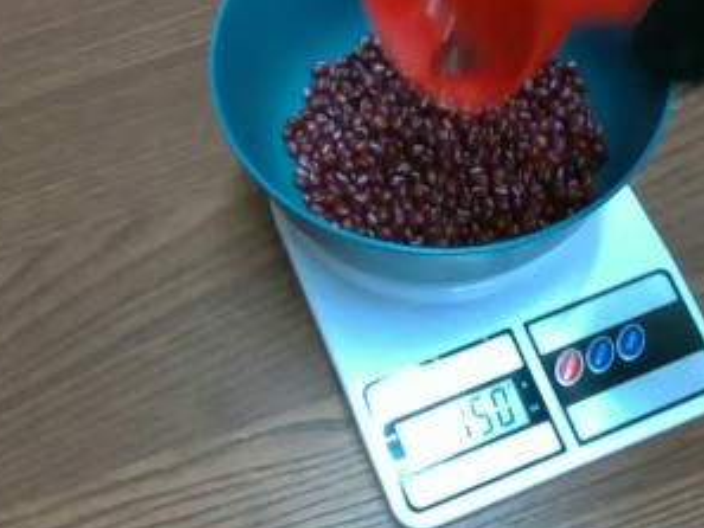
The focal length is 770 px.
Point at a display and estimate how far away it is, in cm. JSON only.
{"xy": [484, 415], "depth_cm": 31.5}
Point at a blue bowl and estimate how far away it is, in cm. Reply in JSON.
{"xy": [290, 24], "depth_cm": 31.7}
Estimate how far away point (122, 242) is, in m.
0.369
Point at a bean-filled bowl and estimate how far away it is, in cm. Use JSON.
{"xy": [437, 192], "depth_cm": 30.4}
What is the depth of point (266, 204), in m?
0.374
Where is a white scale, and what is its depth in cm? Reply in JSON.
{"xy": [520, 370], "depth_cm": 32.0}
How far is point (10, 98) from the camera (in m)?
0.402
